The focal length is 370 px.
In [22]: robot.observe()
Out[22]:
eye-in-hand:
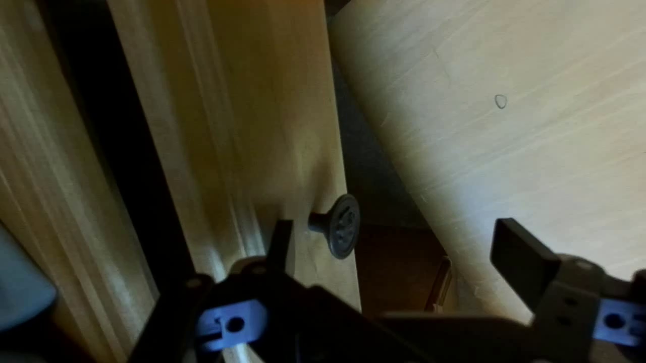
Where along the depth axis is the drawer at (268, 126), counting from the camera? 15.4cm
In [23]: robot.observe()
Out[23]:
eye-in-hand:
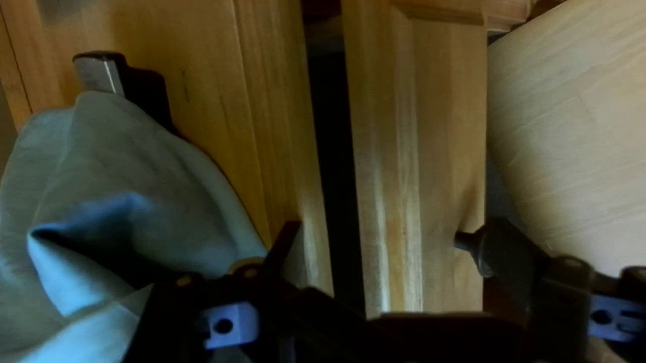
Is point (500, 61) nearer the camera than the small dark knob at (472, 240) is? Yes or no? no
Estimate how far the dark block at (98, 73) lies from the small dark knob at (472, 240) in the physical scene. 19.8cm
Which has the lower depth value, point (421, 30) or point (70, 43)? point (421, 30)
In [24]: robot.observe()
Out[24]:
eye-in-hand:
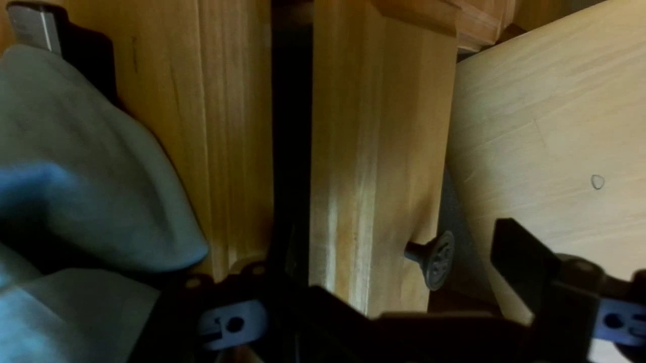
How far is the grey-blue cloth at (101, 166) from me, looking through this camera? 12.2cm
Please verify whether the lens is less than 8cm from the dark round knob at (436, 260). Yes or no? no
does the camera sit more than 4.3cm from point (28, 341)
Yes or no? yes
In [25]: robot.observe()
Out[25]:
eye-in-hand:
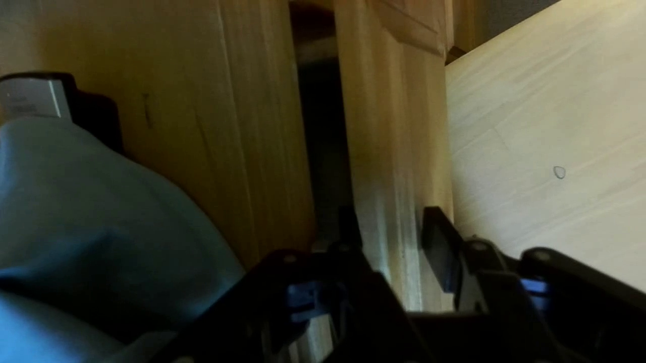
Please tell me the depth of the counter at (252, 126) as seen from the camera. 13.3cm
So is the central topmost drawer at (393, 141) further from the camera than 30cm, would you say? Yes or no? no
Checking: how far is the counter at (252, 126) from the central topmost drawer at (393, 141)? 5.7cm
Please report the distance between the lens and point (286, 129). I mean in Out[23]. 14.3cm
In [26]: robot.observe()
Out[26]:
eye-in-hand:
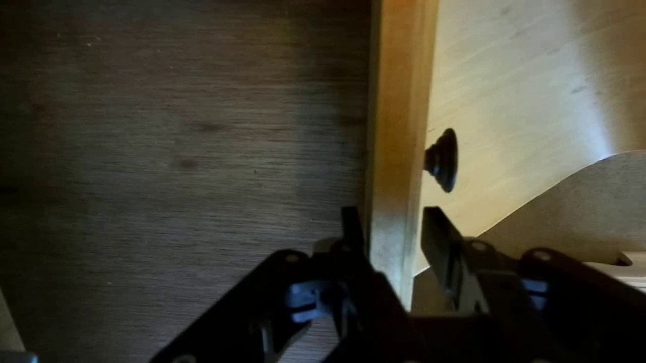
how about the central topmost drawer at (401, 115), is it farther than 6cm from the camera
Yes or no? yes
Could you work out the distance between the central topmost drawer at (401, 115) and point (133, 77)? 15.9cm
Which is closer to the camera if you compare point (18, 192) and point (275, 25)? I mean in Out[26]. point (275, 25)
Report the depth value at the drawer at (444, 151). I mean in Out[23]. 18.1cm
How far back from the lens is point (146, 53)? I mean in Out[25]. 14.9cm
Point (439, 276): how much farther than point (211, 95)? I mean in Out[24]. 5.6cm
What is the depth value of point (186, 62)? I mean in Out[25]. 13.9cm
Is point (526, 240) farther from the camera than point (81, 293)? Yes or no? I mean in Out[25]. yes
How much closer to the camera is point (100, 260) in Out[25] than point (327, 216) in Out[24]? 6.0cm
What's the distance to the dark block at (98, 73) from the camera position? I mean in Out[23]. 17.1cm
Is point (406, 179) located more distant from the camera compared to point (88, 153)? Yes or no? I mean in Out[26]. no
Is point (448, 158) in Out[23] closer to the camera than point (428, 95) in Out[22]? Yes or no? yes
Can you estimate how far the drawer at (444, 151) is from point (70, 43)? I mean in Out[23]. 28.3cm
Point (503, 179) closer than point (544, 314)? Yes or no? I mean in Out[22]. no
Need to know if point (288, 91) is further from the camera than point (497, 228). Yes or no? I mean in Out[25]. no
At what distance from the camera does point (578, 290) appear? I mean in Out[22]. 9.8cm
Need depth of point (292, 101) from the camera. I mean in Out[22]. 16.9cm
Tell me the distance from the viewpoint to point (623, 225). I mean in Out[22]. 34.8cm
